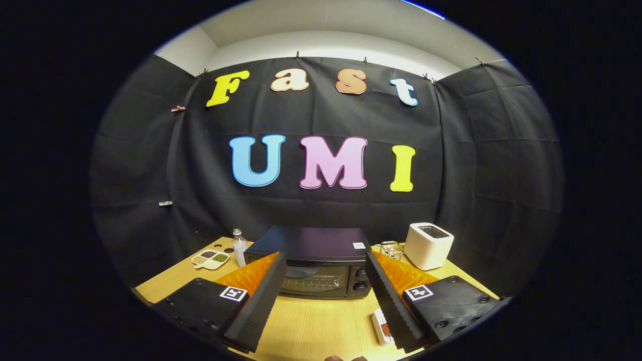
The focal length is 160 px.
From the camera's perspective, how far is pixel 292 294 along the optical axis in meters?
0.371

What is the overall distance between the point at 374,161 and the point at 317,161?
0.314m

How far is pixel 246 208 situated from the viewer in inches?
33.34

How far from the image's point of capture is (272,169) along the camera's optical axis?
0.847 meters

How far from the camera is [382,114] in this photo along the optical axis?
85.3cm

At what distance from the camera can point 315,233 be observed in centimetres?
50.8

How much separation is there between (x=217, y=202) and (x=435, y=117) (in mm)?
1534

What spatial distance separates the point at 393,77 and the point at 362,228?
119.0 centimetres

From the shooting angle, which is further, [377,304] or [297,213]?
[297,213]

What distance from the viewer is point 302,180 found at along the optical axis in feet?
2.828

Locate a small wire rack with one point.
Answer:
[391,249]

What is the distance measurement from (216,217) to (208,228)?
4.55 inches

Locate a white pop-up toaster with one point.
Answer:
(429, 244)

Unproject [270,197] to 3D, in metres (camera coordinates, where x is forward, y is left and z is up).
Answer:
(0.857, 0.302, -0.066)

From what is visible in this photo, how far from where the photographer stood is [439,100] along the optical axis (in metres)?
0.824

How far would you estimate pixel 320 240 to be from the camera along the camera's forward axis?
45.5 cm

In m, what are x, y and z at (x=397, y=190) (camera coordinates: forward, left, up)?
(0.886, -0.414, -0.020)

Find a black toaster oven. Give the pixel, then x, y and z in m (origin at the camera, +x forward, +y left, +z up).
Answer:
(313, 265), at (0.345, 0.028, -0.212)

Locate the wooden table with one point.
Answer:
(321, 323)

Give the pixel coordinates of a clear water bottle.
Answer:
[239,246]

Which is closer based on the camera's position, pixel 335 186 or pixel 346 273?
pixel 346 273
